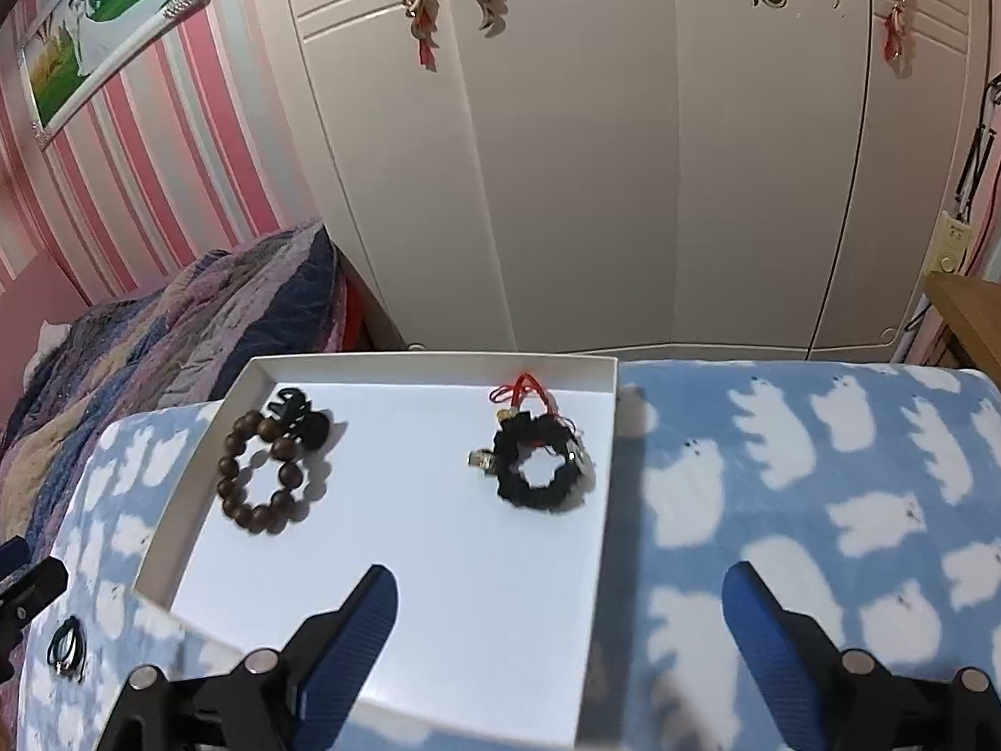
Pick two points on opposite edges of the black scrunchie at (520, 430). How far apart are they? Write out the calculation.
Actual size: about 6.1 cm
Opposite edges: (537, 417), (537, 509)
Size in pixels = 509 - 417 = 92 px
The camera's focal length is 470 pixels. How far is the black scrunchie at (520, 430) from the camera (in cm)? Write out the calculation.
Distance = focal length * actual size / size in pixels = 470 * 6.1 / 92 = 31.2 cm
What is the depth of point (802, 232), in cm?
89.8
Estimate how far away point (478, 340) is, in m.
1.21
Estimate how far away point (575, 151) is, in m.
0.81
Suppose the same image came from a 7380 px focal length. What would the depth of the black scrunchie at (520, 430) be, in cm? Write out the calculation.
Distance = focal length * actual size / size in pixels = 7380 * 6.1 / 92 = 489.3 cm
